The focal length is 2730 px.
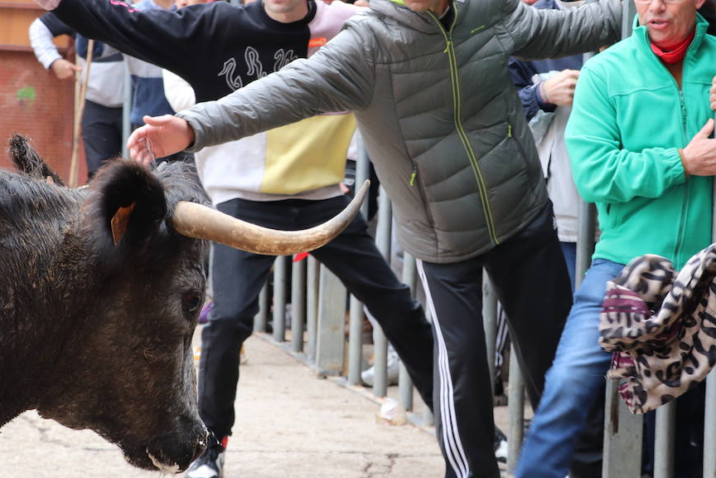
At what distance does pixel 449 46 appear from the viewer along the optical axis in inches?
373

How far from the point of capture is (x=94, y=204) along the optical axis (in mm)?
6934

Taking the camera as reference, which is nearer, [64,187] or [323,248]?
[64,187]

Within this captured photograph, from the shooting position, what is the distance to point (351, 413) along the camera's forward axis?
13758mm

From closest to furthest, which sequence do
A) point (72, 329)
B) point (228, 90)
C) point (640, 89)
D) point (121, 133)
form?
point (72, 329) → point (640, 89) → point (228, 90) → point (121, 133)

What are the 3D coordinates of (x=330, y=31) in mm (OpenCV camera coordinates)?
(-116, -868, 11397)

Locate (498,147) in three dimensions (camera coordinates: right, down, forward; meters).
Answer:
(0.49, -0.32, 9.57)

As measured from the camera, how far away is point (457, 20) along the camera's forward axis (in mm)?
9515

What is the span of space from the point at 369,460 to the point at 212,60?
2.14m

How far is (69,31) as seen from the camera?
831 inches

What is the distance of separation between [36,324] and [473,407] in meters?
2.86

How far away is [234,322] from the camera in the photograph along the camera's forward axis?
10907 millimetres

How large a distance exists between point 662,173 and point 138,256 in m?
2.07

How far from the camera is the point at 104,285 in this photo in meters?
7.35

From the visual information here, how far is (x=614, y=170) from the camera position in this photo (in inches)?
344

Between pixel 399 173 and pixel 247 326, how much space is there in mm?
1552

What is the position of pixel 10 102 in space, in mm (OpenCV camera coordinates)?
(-2926, -1148, 22987)

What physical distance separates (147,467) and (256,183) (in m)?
3.59

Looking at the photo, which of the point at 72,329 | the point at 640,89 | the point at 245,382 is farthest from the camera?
the point at 245,382

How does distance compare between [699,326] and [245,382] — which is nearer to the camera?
[699,326]

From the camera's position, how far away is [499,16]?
9.77 m

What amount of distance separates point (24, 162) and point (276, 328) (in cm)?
904

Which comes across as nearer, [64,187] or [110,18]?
[64,187]
